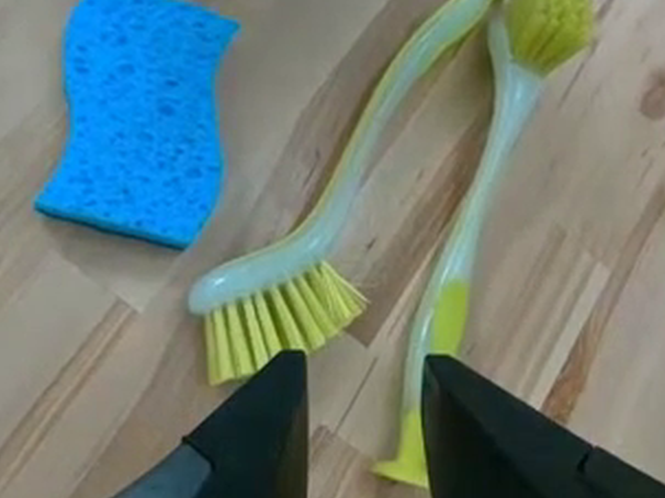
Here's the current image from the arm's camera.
camera-to-blue sponge located at (139,115) distance:
29 centimeters
camera-to-point at (119,268) distance:
29 centimeters
closer to camera (the point at (211,34) vs the point at (624,286)):
the point at (211,34)
